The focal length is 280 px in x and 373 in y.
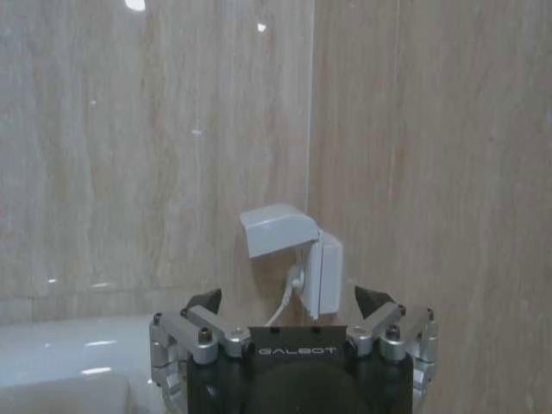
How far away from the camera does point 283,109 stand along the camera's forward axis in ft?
1.841

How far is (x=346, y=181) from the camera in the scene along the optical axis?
43.7 cm

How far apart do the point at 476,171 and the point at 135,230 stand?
0.491m

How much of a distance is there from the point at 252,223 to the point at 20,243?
0.377 m

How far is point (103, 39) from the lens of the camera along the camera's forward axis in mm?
467

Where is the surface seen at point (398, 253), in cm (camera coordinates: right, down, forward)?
(13.8, 3.5, 32.1)

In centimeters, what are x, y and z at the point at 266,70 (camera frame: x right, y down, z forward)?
(-2.5, -21.0, 54.9)

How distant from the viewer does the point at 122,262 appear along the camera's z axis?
1.583 feet

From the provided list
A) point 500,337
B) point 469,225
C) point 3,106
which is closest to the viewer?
point 500,337

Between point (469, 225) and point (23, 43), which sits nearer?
point (469, 225)

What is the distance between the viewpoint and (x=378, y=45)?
363 millimetres

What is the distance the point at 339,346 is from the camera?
133mm

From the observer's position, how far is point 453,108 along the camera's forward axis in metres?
0.253

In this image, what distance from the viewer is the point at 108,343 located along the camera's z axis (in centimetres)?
36.3

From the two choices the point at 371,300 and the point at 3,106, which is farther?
the point at 3,106

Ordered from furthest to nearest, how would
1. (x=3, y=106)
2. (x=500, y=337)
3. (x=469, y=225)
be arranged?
(x=3, y=106), (x=469, y=225), (x=500, y=337)

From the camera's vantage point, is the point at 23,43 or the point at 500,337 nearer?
the point at 500,337

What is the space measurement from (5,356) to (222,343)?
37.6 centimetres

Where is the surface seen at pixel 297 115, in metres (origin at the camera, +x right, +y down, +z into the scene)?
(0.040, -0.149, 0.571)

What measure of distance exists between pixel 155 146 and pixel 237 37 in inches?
8.57

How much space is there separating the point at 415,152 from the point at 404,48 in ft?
0.305

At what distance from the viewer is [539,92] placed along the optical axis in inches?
7.45

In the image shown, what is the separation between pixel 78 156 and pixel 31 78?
11.0 centimetres
